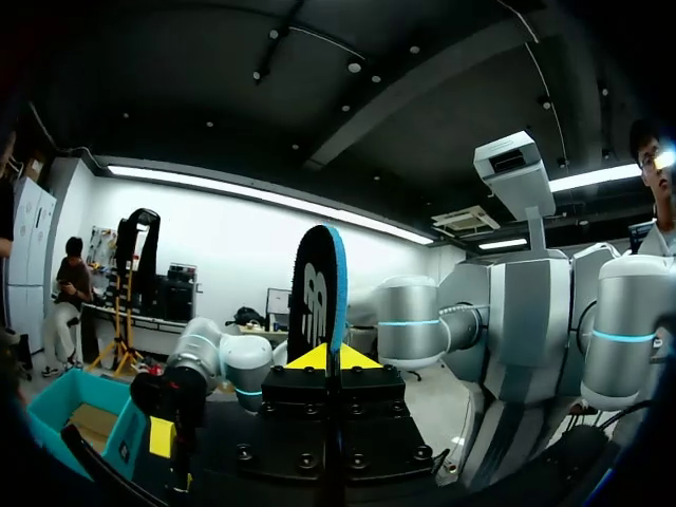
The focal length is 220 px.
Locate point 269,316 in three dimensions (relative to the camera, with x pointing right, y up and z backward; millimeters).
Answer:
(-870, -751, -2765)

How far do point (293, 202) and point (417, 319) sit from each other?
299.1cm

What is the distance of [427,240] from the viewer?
14.648 ft

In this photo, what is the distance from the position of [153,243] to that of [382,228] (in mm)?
3562

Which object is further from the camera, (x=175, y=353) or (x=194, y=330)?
(x=194, y=330)

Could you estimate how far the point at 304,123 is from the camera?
2450mm

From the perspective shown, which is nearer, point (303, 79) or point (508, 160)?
point (508, 160)

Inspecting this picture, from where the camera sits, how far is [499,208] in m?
3.04

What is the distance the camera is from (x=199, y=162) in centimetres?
234.2

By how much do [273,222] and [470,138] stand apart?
118.13 inches

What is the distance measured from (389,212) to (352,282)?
1431mm

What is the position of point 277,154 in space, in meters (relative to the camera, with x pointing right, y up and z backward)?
(-0.866, 1.524, -2.938)

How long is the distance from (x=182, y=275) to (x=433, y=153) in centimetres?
363.9

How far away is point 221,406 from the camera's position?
66.7 cm

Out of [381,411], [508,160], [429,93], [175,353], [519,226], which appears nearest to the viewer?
[381,411]

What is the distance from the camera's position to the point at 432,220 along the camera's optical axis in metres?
3.62

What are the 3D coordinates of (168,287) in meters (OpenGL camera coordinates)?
(-1.911, -0.329, -2.003)

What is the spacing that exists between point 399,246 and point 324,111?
3.09 metres

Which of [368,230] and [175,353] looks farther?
[368,230]

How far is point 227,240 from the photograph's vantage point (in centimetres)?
282.1

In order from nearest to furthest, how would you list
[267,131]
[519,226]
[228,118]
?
[228,118] → [267,131] → [519,226]

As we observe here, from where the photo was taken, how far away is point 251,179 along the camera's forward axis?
272.2 centimetres

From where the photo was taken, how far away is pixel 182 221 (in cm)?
249.1
